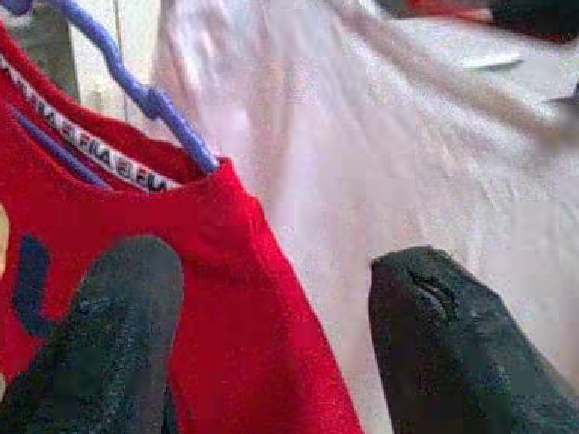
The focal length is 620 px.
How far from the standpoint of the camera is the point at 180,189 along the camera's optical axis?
217mm

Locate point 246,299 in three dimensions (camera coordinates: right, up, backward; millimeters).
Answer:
(-16, -30, -219)

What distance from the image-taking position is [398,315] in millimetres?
88

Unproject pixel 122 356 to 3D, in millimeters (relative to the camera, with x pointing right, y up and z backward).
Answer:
(-18, -16, -66)

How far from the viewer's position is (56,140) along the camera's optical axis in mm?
251

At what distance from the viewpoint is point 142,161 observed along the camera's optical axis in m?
0.230

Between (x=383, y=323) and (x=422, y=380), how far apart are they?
0.017 meters

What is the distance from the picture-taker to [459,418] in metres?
0.069

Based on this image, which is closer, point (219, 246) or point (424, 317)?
point (424, 317)

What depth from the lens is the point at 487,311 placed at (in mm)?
76

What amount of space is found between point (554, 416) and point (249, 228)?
15.4 centimetres

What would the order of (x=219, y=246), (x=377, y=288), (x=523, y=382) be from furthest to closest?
1. (x=219, y=246)
2. (x=377, y=288)
3. (x=523, y=382)

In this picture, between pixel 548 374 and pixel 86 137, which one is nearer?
pixel 548 374

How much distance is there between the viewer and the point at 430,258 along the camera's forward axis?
0.092 metres

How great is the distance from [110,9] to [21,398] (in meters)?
0.848

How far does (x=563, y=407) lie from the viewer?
0.209ft

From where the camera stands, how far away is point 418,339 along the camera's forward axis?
81 millimetres

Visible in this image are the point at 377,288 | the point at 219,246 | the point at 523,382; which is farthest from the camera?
the point at 219,246

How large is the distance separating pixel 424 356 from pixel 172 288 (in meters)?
0.036

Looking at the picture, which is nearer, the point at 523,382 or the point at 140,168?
the point at 523,382

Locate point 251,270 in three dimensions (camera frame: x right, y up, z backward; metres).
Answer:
(-0.014, -0.019, -0.214)

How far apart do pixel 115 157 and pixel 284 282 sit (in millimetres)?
84

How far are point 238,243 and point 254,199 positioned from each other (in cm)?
1.6
